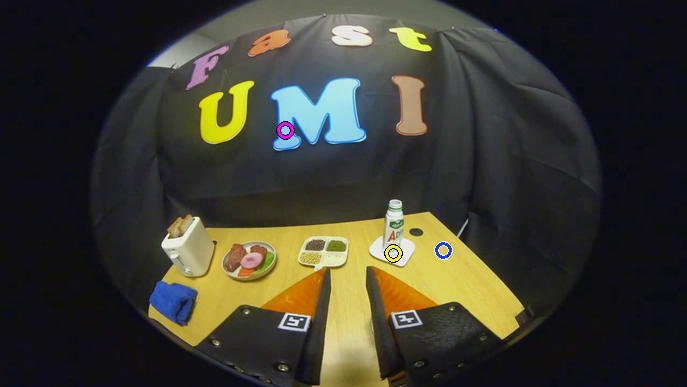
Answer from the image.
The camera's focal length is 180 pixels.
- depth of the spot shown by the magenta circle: 56.1 cm
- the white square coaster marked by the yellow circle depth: 50.3 cm
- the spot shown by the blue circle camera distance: 49.8 cm
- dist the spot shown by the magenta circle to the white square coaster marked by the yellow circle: 60.2 cm
